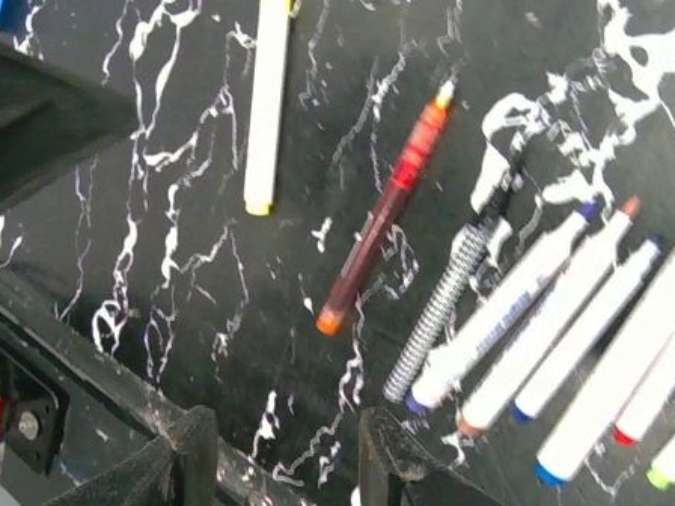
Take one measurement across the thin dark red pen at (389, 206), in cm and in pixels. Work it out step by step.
Physical size ≈ 12.1 cm
Endpoints: (325, 333), (453, 82)
Apparent size = √((453 − 325)² + (333 − 82)²) = 282 px
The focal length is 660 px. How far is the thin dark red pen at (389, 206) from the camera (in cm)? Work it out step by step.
Distance from the camera = focal length × physical size ÷ apparent size = 660 × 12.1 ÷ 282 = 28.3 cm
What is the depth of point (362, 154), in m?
0.293
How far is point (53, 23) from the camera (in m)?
0.396
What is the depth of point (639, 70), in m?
0.228
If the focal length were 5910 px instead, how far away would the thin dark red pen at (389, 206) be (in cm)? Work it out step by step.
Distance from the camera = focal length × physical size ÷ apparent size = 5910 × 12.1 ÷ 282 = 253.6 cm
